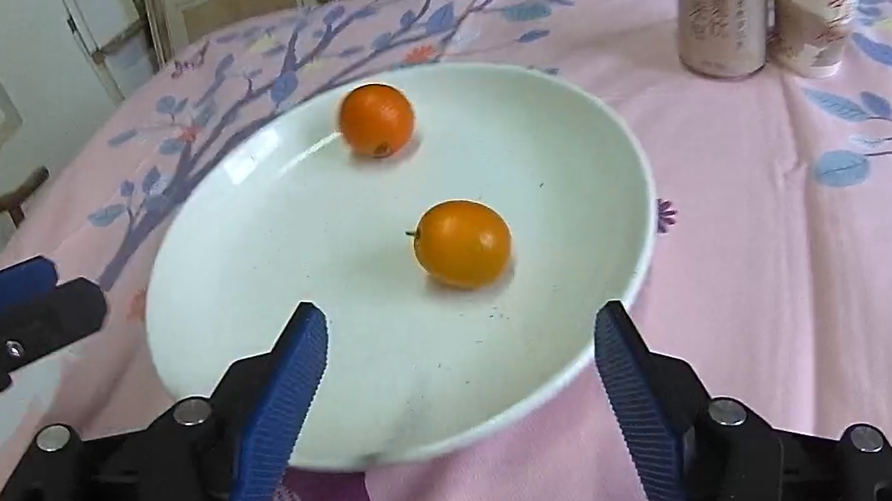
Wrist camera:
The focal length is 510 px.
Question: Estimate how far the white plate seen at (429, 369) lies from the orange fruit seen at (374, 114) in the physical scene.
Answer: 0.152 m

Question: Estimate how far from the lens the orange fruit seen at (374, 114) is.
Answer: 0.291 m

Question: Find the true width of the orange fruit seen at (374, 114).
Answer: 0.045 m

